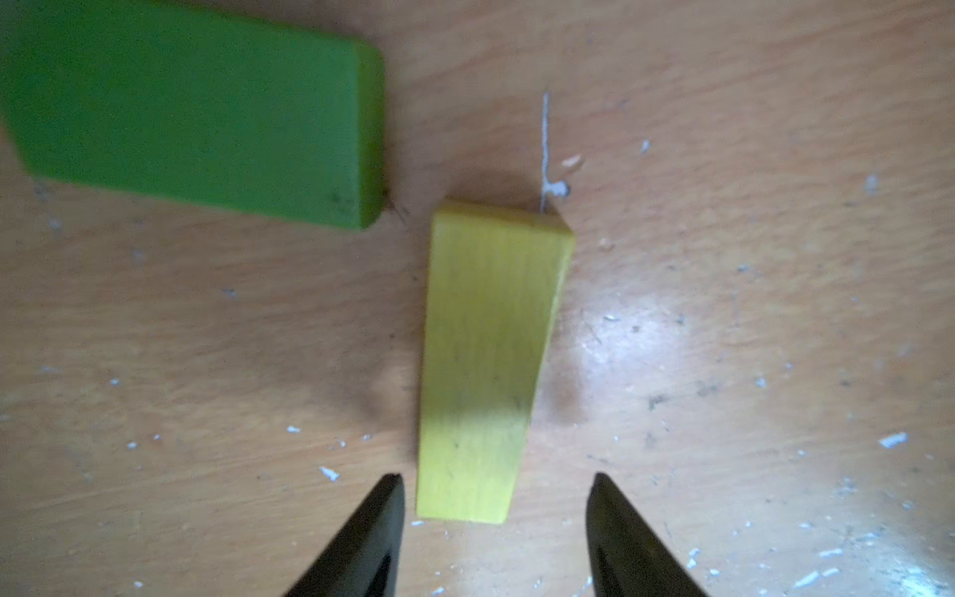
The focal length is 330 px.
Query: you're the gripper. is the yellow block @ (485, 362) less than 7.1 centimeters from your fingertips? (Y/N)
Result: Y
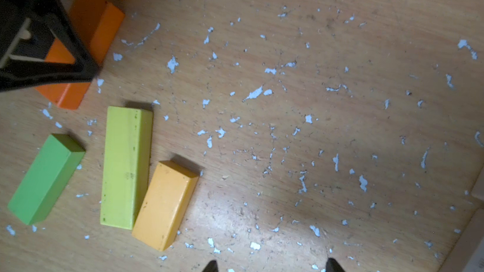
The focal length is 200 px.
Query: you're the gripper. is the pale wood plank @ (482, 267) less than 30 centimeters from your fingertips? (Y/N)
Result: Y
